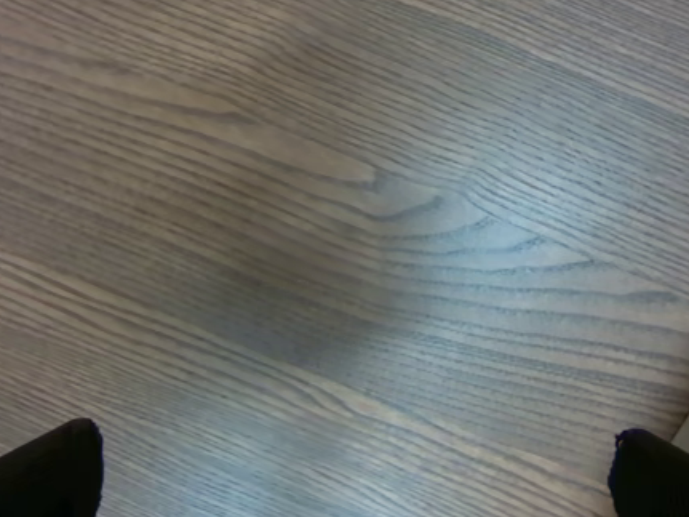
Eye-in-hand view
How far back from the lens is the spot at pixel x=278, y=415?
30.8 cm
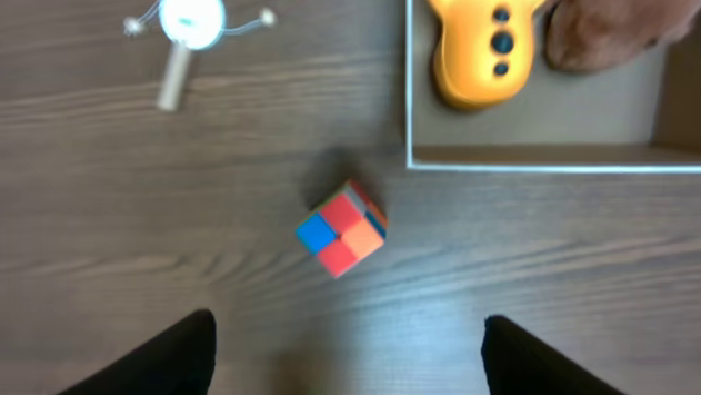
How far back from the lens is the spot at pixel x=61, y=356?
41.0 cm
